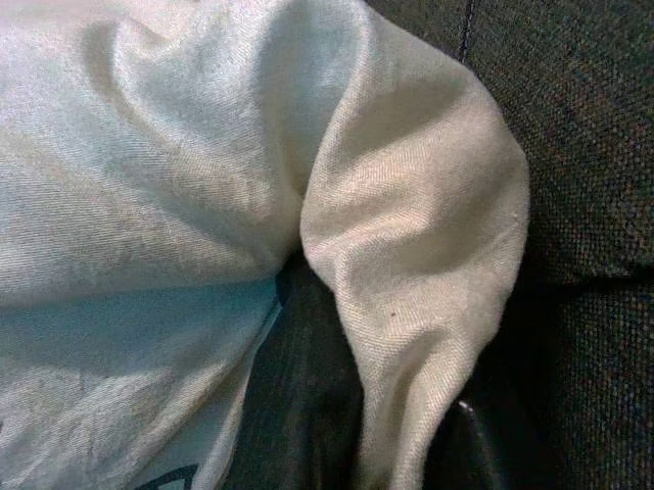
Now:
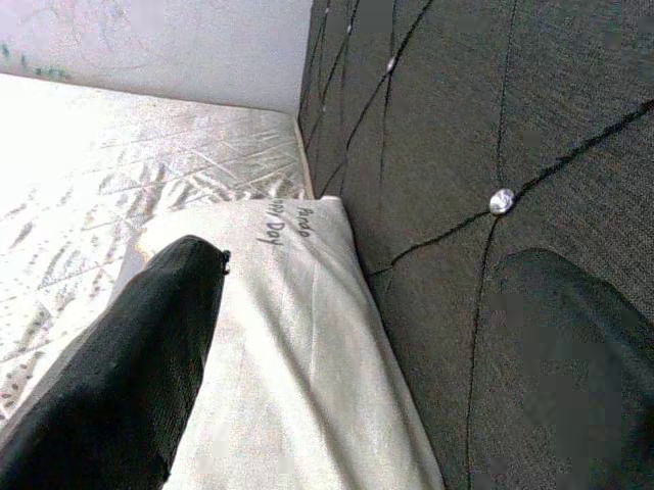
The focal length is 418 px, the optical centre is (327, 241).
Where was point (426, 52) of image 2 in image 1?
out of view
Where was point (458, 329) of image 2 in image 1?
out of view
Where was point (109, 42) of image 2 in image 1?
out of view
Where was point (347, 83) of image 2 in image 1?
out of view
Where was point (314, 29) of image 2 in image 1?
out of view
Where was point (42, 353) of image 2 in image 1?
out of view
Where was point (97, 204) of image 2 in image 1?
out of view
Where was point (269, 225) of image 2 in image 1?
out of view
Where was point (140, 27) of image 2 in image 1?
out of view
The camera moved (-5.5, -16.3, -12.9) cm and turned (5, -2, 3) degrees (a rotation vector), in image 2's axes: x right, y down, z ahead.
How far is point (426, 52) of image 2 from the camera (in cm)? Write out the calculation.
Match in image 1: out of view, so can't triangulate
Depth by eye ≈ 40.0 cm
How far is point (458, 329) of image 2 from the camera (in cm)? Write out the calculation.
Match in image 1: out of view, so can't triangulate
Depth by eye ≈ 31.1 cm
